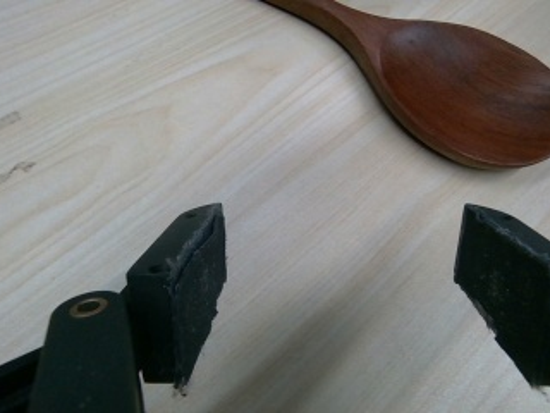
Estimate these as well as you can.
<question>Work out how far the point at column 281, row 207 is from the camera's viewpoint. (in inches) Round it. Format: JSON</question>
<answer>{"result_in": 6}</answer>
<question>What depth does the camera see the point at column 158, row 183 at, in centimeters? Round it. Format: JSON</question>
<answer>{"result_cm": 15}</answer>
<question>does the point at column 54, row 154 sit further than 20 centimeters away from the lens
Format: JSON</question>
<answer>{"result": false}</answer>
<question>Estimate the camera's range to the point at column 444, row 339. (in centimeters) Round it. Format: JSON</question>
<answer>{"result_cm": 13}</answer>
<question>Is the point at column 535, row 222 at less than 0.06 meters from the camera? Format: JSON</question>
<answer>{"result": false}</answer>
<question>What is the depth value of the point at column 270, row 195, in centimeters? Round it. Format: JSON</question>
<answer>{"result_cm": 15}</answer>
